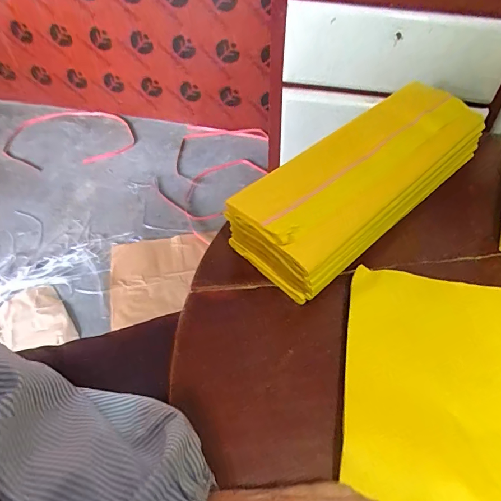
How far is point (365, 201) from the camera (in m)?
0.47
